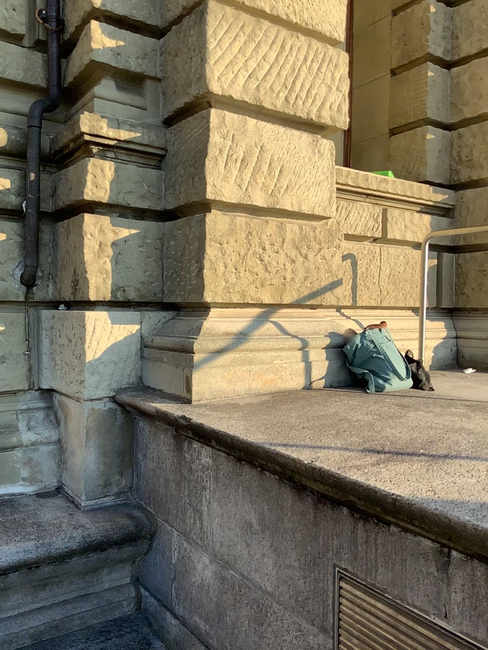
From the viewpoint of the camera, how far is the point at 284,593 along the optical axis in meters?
1.96

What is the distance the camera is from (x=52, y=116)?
10.5 feet

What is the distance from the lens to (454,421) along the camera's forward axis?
82.5 inches

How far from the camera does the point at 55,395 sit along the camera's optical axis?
3158 millimetres

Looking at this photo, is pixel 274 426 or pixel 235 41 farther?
pixel 235 41

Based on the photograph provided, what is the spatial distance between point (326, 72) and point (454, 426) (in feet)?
6.91

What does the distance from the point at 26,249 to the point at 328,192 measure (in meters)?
1.74

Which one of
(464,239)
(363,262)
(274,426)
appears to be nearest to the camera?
(274,426)

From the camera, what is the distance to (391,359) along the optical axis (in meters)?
3.03

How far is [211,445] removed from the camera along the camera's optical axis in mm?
2238

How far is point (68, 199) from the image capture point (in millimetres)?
3192

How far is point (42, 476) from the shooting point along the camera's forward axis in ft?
10.1

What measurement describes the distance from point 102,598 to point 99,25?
3.02 metres

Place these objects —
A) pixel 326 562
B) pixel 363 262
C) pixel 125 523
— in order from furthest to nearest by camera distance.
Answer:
pixel 363 262 → pixel 125 523 → pixel 326 562

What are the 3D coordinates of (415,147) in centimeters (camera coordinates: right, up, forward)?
(141, 146, 456)

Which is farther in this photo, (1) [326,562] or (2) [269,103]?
(2) [269,103]

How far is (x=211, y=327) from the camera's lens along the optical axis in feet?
8.86

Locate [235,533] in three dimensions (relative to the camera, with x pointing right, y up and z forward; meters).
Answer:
(-0.04, -0.84, 2.22)

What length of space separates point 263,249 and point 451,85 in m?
2.75

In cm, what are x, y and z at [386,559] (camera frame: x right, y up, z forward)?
(40, -66, 157)

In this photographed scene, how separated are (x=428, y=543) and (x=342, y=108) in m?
2.47

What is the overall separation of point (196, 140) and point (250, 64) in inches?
18.5

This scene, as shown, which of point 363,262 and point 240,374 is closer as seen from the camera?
point 240,374
